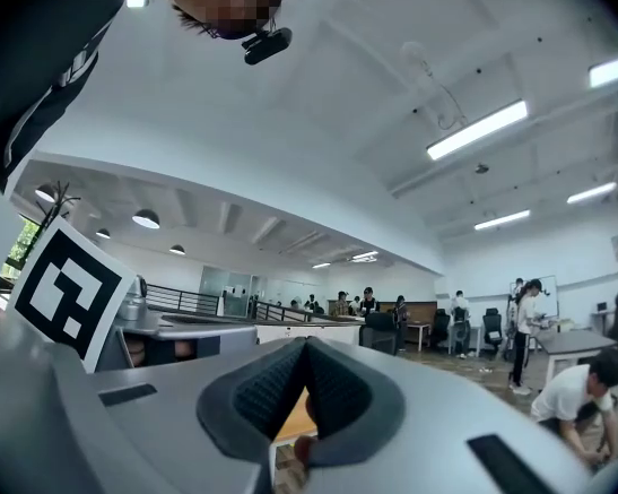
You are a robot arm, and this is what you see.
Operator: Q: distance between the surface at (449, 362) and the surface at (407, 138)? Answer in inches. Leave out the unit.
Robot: 172.0
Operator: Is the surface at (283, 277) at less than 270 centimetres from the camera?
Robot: No.
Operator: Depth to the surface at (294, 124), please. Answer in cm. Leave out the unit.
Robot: 217.3
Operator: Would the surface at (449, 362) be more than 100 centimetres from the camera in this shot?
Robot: Yes.
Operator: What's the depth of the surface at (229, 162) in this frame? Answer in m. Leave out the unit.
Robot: 1.597
